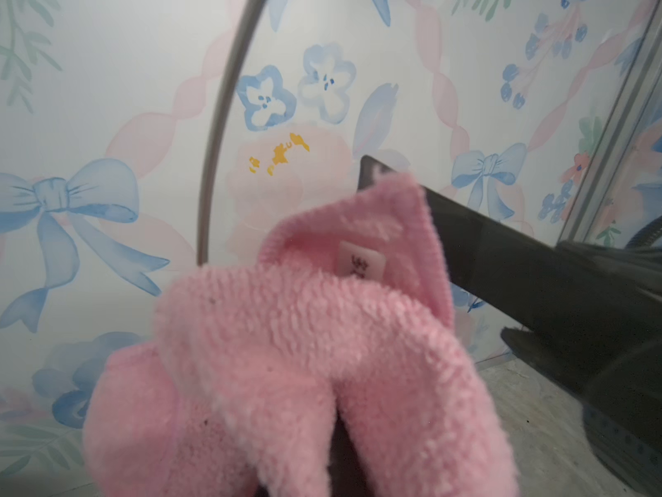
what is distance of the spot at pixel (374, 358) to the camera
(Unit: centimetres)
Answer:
roughly 6.2 cm
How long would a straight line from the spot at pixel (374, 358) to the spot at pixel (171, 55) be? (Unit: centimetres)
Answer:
roughly 31.4 cm
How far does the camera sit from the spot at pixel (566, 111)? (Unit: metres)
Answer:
roughly 0.461 m
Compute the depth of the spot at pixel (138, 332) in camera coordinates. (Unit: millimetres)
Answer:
roughly 327 mm
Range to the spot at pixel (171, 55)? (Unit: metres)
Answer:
roughly 0.252 m
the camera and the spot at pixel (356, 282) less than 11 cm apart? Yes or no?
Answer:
yes
